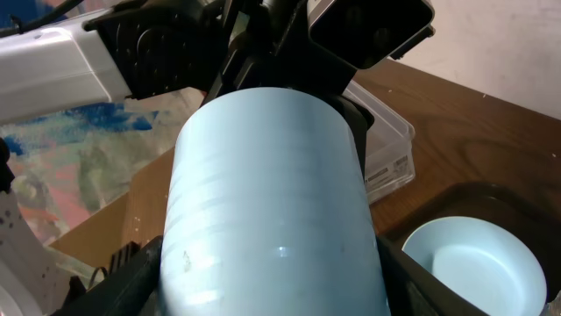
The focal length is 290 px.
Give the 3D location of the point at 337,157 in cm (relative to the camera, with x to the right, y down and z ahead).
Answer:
(1.8, 0.0, 8.5)

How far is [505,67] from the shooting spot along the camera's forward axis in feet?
1.366

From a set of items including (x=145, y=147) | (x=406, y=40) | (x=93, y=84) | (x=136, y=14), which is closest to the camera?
(x=406, y=40)

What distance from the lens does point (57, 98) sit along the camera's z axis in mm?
200

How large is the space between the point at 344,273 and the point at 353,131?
0.091 m

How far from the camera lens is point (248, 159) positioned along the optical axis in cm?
7.6

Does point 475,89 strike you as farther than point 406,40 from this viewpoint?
Yes

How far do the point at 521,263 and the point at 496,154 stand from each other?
0.178 metres

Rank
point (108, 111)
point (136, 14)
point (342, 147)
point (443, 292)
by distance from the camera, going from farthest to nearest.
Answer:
point (108, 111) → point (136, 14) → point (342, 147) → point (443, 292)

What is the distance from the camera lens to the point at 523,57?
38.3 cm

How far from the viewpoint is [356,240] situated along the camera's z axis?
0.248 feet

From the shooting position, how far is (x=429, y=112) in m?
0.508

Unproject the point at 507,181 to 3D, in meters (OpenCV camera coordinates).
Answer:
(0.297, 0.032, 0.364)

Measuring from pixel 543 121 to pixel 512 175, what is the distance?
104mm

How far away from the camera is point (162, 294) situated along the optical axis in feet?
0.247

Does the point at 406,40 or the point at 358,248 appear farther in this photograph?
the point at 406,40

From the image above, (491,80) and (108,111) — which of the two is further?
(108,111)

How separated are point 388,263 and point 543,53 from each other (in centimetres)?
44.0

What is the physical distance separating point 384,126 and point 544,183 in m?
0.205

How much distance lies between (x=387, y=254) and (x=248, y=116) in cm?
6.0

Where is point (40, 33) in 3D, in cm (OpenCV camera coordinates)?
(-15.2, -7.9, 18.1)

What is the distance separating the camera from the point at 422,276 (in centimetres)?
7.3

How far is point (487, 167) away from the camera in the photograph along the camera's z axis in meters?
0.389
